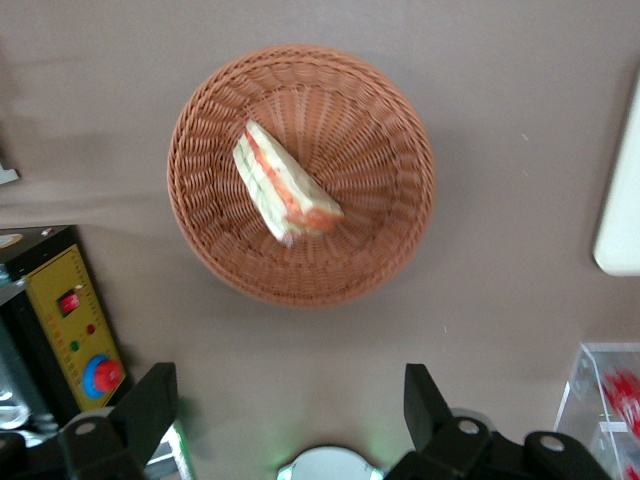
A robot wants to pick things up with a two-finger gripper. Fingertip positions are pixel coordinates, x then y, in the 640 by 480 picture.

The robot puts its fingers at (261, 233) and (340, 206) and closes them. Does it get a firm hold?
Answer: Yes

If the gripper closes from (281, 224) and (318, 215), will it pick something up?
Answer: No

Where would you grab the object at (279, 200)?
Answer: [[267, 232], [309, 175]]

